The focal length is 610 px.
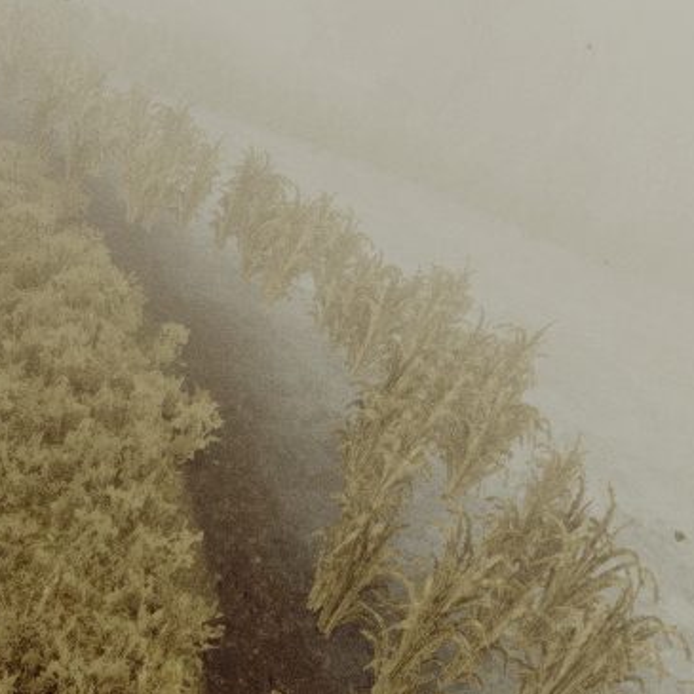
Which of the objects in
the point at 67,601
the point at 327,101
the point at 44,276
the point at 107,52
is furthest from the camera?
the point at 327,101

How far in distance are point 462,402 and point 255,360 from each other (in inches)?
120

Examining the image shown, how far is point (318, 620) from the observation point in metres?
5.94

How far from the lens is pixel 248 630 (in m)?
5.60

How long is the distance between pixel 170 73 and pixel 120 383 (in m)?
19.1

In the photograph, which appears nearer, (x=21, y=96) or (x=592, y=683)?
(x=592, y=683)

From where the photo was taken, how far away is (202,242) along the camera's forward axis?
11.8 meters

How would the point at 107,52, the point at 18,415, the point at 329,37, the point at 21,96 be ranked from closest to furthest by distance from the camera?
the point at 18,415
the point at 21,96
the point at 107,52
the point at 329,37

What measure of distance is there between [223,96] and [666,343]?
17351 mm

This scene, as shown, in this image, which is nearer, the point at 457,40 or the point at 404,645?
the point at 404,645

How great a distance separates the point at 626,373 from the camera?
1609 centimetres

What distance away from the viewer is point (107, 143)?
1188 cm

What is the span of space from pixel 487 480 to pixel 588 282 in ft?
52.1

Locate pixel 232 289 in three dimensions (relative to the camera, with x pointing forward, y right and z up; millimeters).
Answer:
(10662, -2044, 1058)

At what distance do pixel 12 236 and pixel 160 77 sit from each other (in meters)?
18.2

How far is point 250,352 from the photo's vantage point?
30.2 feet

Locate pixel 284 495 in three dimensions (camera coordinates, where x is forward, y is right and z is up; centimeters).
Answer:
(711, -73, -160)

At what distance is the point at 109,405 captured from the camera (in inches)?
263

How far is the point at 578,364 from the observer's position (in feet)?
49.9

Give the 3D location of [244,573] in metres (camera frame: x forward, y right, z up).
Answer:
(6.03, -0.98, -2.05)

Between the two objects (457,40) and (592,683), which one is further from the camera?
(457,40)

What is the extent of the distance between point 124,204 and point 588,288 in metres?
16.7
